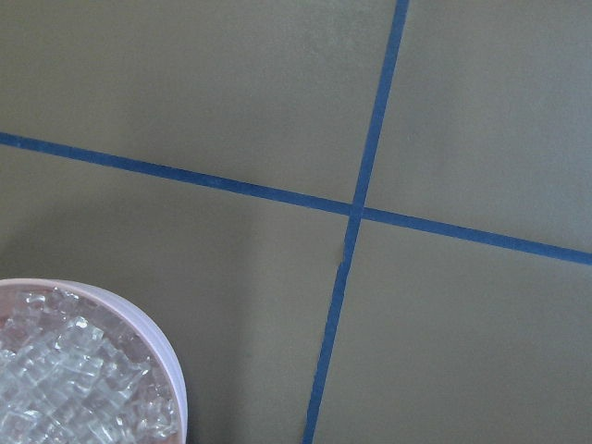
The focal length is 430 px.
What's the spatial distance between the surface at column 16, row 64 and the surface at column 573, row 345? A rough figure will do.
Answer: 53 cm
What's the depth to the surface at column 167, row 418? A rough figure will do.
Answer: 31 cm
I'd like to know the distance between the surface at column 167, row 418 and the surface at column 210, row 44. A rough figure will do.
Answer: 30 cm
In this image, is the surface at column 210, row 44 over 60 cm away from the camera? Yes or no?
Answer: no
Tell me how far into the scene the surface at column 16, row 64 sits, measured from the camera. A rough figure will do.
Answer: 36 cm
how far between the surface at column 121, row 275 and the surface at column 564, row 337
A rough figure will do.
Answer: 38 cm
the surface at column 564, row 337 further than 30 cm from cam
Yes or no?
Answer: yes
